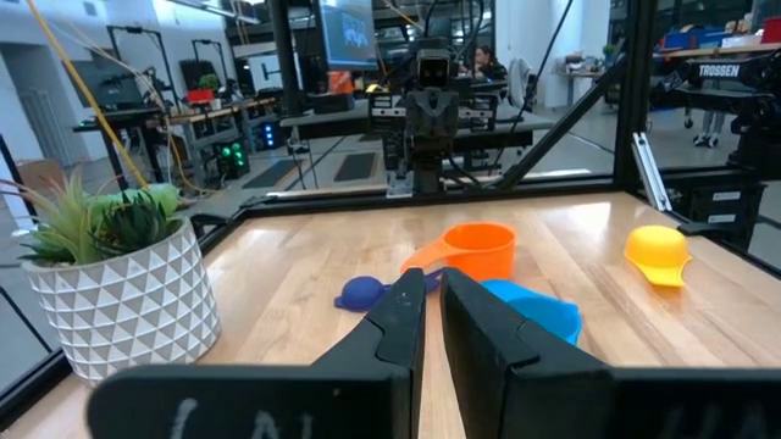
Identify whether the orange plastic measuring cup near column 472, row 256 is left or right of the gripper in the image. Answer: right
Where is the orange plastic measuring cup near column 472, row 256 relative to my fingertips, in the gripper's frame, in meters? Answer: 0.075 m to the right, 0.126 m down, 0.296 m forward
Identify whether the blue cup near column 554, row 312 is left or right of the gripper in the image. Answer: right
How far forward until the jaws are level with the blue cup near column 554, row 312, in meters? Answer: about 0.200 m
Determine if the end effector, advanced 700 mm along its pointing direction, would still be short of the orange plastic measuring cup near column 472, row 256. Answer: no
